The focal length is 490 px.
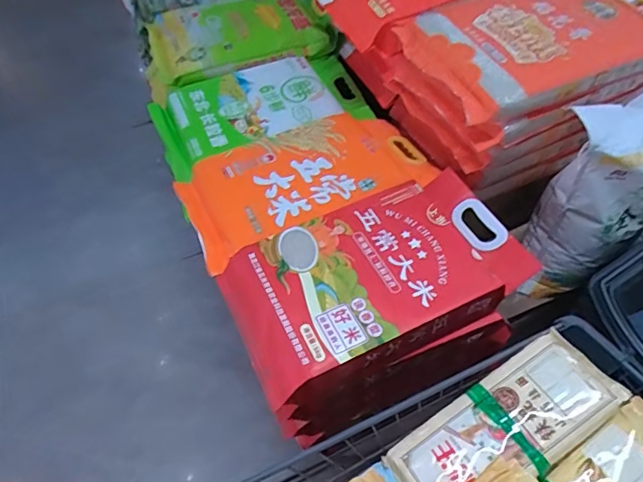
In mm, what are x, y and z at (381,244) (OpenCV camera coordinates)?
(94, 5, 770)

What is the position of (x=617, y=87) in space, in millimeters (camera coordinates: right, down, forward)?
(529, -275, 871)

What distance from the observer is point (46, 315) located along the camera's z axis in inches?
68.24

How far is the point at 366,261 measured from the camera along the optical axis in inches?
29.46

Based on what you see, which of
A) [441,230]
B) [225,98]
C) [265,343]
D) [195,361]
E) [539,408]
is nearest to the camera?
[539,408]

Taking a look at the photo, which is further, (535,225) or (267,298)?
(535,225)

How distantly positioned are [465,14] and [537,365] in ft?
2.158

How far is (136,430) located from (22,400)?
385 millimetres

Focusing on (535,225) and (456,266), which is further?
(535,225)

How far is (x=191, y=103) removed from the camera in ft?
3.496

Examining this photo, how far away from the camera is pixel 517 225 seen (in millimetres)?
1153

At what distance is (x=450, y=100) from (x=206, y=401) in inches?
43.71

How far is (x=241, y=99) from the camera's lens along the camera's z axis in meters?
1.077

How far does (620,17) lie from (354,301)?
2.332ft

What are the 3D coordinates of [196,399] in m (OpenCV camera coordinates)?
(-0.381, 0.484, 1.491)

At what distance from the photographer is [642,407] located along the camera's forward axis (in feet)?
1.910

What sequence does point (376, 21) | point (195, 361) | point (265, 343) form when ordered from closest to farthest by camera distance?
point (265, 343), point (376, 21), point (195, 361)

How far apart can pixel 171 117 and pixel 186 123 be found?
0.126 feet

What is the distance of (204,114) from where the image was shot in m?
1.062

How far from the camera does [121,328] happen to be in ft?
5.675

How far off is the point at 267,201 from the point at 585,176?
54.0cm

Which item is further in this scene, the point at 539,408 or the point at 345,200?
the point at 345,200

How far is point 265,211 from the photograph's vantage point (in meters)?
0.846
